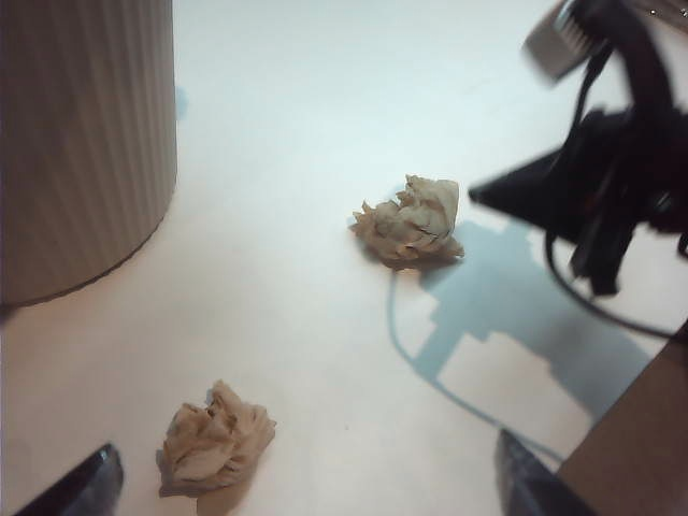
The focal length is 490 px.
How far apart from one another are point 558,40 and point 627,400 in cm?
24.4

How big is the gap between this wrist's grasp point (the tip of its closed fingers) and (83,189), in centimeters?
18.2

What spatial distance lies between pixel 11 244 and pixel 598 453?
1.120 ft

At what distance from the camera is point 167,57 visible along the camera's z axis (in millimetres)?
234

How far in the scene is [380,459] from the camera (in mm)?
274

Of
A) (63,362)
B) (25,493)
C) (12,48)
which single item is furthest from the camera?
(63,362)

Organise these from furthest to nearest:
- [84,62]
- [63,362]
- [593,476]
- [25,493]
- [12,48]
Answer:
[593,476] → [63,362] → [25,493] → [84,62] → [12,48]

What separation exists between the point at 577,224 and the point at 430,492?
16.6cm

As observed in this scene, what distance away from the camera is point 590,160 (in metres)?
0.234

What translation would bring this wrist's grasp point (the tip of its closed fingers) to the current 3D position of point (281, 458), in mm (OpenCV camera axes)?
(-29, 69, 168)

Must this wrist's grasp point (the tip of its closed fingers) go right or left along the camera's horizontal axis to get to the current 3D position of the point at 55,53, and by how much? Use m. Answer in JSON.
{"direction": "left", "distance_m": 0.086}

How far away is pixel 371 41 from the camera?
46.6 centimetres

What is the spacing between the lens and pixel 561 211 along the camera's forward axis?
26.1 centimetres

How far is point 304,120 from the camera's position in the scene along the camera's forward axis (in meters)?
0.395

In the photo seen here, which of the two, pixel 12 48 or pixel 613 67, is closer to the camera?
pixel 12 48

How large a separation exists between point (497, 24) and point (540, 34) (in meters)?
0.369

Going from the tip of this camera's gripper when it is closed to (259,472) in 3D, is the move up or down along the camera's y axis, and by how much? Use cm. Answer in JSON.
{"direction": "down", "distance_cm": 7.4}

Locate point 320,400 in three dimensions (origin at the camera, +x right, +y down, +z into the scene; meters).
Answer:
(-0.019, 0.082, 0.284)

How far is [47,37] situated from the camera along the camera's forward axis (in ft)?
0.489

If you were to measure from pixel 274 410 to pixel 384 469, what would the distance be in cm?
6.9

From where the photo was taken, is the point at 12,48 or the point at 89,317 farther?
the point at 89,317

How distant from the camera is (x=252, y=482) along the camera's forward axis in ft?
0.835

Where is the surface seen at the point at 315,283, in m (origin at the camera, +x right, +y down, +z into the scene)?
(-0.025, 0.016, 0.321)

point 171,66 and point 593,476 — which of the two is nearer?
point 171,66

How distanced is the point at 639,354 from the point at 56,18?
15.02 inches

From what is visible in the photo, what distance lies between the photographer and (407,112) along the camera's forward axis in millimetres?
426

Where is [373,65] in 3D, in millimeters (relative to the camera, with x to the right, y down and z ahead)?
(19, -178, 449)
